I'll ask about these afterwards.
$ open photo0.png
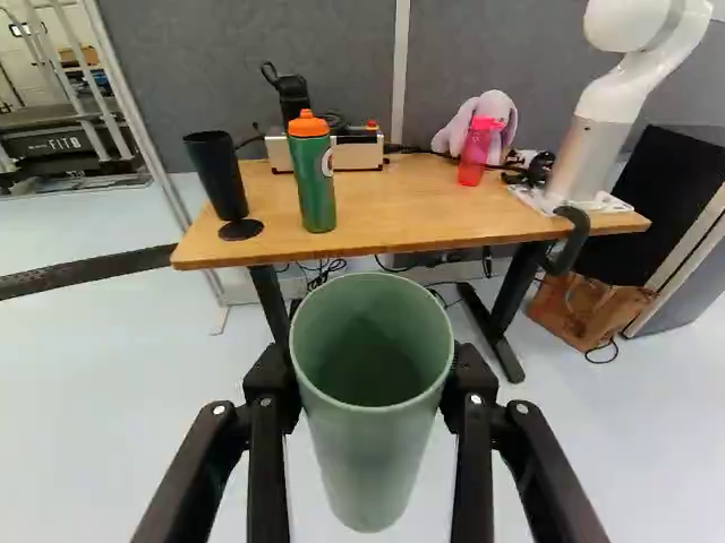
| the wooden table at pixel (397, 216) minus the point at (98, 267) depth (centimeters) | -94.9 |
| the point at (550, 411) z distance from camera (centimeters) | 98.4 |
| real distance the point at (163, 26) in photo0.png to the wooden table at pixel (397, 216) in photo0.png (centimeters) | 87.5 |
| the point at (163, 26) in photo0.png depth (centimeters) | 73.3 |
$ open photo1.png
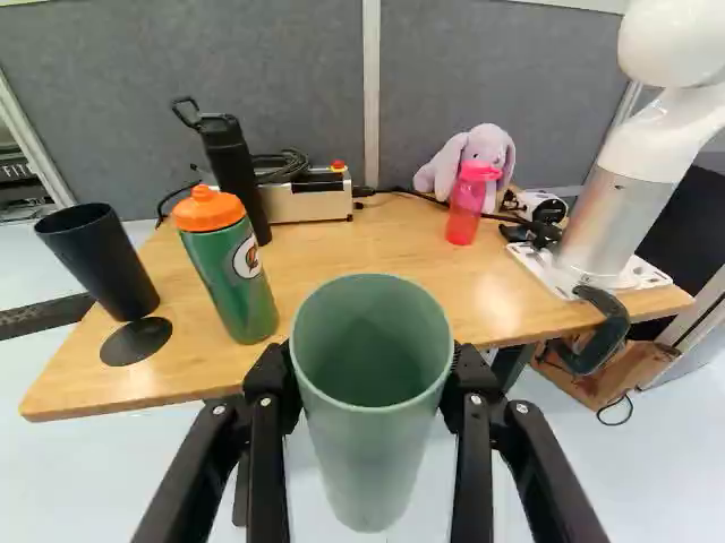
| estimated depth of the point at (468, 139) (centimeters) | 64.6 |
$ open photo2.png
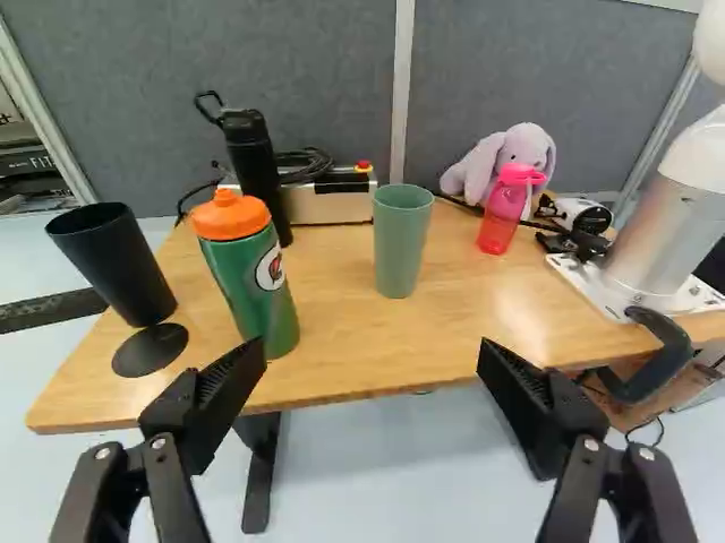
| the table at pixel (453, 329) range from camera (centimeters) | 41.7 |
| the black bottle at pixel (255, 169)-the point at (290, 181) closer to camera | black bottle at pixel (255, 169) |
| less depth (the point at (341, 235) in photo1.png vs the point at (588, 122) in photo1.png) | point at (341, 235) in photo1.png |
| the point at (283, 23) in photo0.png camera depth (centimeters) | 77.9 |
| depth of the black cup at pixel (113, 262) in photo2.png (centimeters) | 33.6 |
